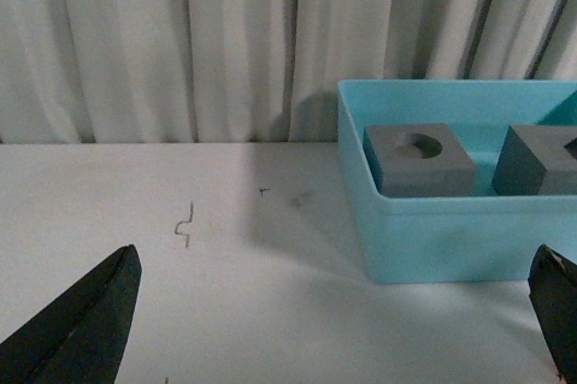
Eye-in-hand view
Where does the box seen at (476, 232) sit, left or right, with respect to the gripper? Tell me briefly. Right, as far as I can tell.
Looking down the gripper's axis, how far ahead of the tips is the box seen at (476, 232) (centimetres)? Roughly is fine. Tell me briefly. 23 centimeters forward.
